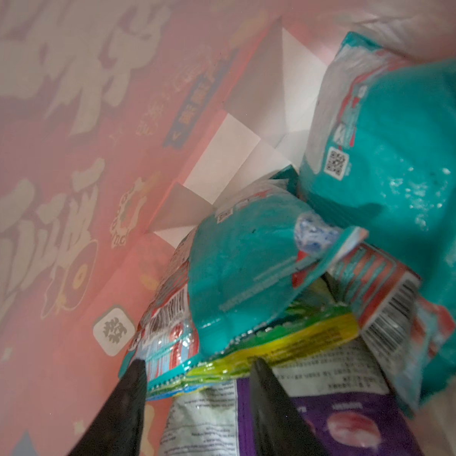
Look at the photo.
Distance from the fingertips to the green-yellow pack at x=287, y=344: 4 cm.
To bring the fingertips to the purple pack at x=327, y=422, the gripper must move 6 cm to the right, 3 cm down and 0 cm back.
